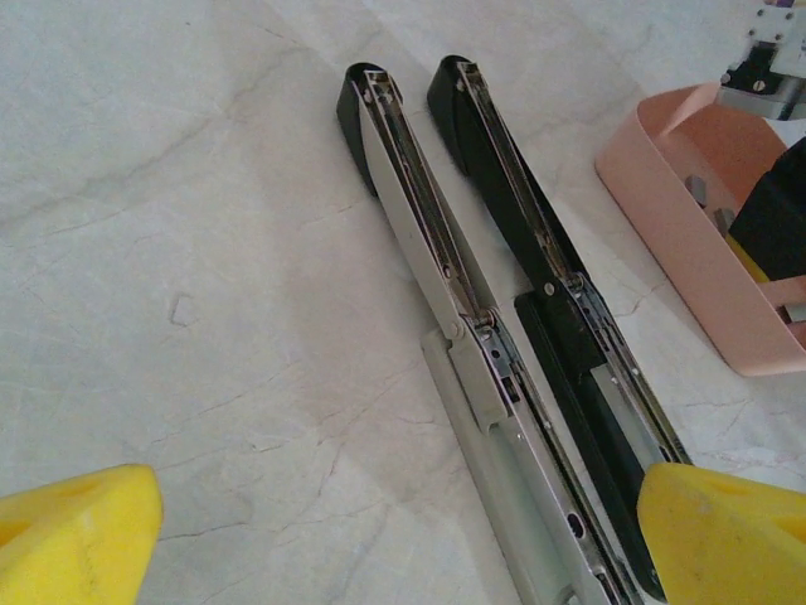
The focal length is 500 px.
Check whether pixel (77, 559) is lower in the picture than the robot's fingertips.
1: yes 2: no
1
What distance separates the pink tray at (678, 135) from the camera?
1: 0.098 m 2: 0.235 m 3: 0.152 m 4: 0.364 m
4
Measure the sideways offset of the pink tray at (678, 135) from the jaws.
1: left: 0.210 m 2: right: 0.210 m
2
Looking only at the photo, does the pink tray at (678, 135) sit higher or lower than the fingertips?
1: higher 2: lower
1
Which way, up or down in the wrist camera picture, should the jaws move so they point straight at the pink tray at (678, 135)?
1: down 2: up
2
